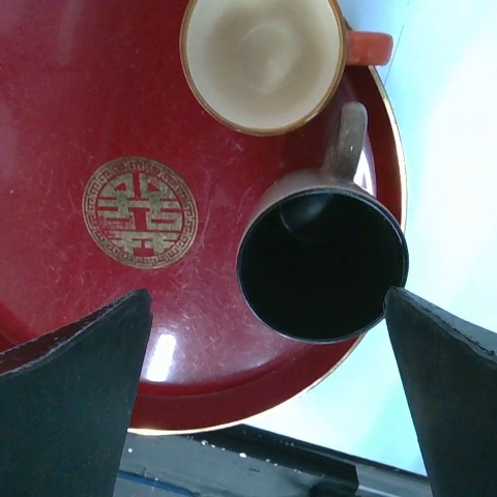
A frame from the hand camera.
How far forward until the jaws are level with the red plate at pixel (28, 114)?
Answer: 11.5 cm in the pointing direction.
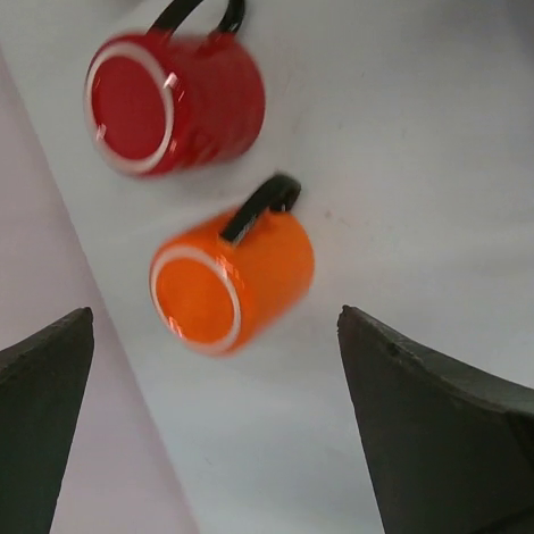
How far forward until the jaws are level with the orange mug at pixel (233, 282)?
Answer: 6.9 cm in the pointing direction.
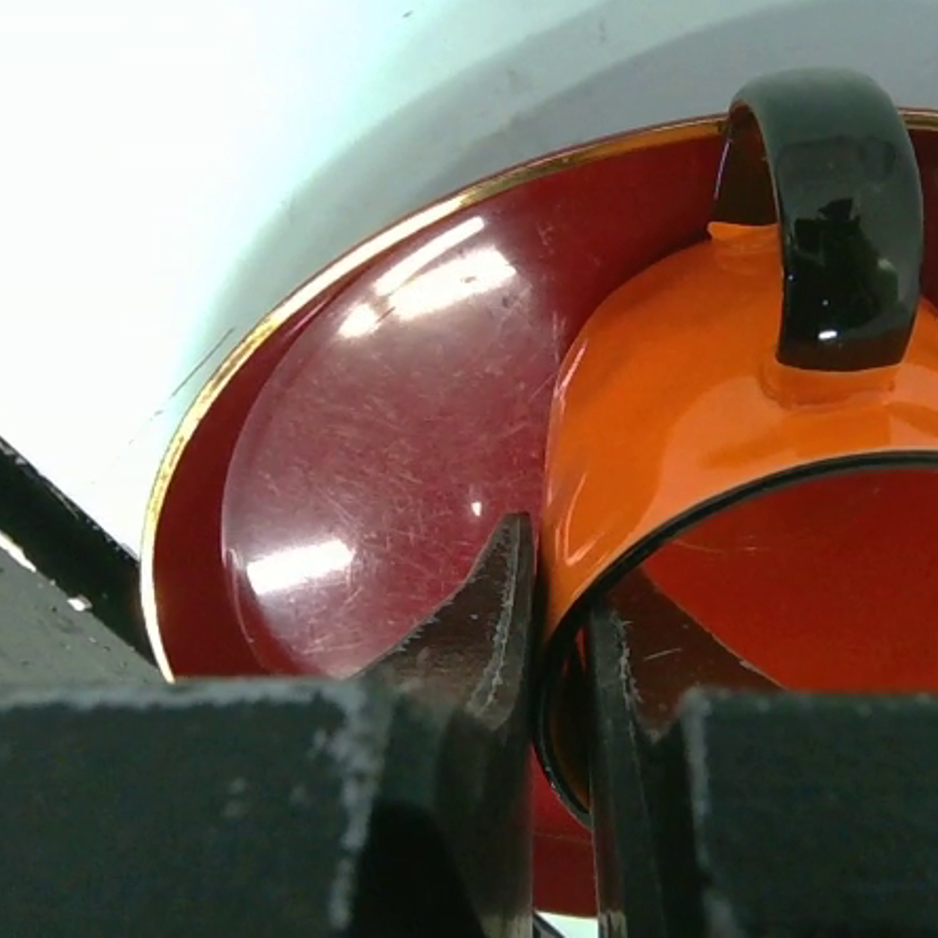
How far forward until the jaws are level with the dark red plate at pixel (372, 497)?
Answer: 3.4 cm in the pointing direction.
